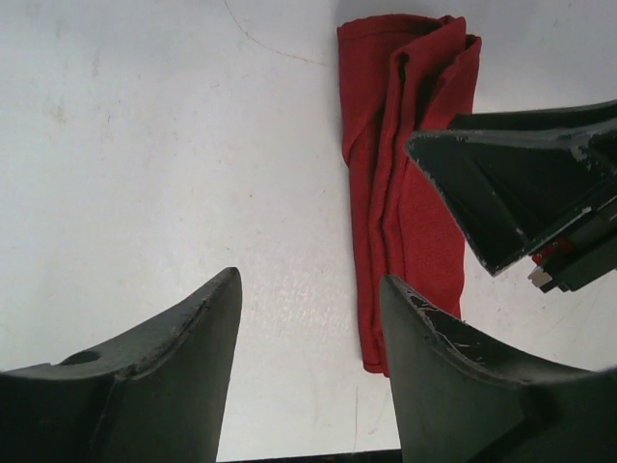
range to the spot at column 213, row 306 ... 0.109 meters.
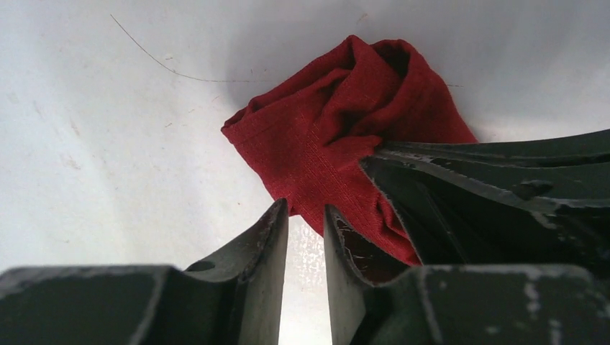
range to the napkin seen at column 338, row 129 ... 0.142 meters.
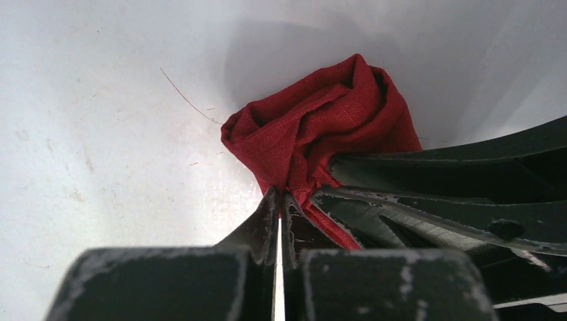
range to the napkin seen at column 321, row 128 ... 0.134 meters.
